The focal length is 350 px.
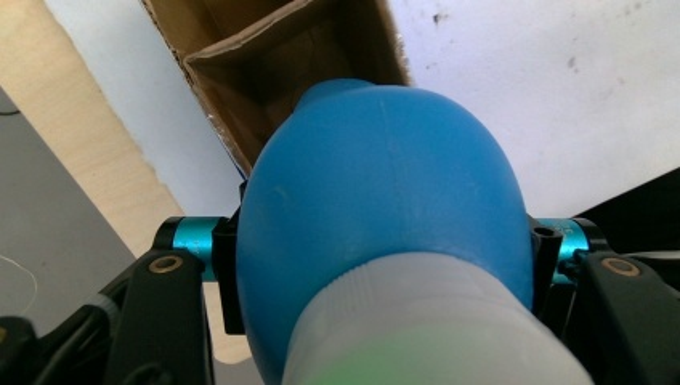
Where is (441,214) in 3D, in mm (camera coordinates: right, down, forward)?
(21, 4, 73)

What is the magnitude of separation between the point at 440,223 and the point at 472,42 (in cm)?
31.0

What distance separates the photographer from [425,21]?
31.6 centimetres

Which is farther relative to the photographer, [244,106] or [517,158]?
[517,158]

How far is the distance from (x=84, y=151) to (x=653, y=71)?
56.4 cm

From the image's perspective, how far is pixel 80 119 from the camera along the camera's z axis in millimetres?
321

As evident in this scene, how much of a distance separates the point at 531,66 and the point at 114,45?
1.264ft

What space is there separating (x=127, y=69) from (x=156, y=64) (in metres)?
0.03

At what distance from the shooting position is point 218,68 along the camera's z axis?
213 mm

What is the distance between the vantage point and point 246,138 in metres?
0.20

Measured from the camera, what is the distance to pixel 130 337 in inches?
2.21

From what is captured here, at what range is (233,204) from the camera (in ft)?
1.17

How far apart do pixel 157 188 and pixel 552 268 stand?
352 millimetres

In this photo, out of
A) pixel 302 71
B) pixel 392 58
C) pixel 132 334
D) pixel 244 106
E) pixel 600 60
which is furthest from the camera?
pixel 600 60

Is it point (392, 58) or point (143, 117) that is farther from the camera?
point (143, 117)

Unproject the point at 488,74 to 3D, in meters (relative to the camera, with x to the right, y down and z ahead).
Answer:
(0.143, -0.114, 0.335)

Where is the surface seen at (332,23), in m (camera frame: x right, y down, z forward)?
(-0.007, -0.150, 0.307)

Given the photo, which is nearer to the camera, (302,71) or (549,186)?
(302,71)

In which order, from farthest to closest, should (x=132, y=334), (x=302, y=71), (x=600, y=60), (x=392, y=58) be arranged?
(x=600, y=60) > (x=302, y=71) > (x=392, y=58) > (x=132, y=334)

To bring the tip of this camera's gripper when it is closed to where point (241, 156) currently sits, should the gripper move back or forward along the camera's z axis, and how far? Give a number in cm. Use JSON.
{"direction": "forward", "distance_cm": 6.2}

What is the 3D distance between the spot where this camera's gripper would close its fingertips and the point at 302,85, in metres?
0.24

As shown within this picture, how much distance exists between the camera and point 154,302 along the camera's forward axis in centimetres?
6.3

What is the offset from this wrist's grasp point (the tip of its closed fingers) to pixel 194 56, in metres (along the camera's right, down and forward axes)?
(-0.075, -0.068, 0.041)

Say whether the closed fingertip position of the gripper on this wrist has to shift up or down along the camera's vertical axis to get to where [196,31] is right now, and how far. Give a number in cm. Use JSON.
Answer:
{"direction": "up", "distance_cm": 10.7}

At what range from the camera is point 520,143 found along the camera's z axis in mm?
359

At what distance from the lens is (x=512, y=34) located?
0.33 meters
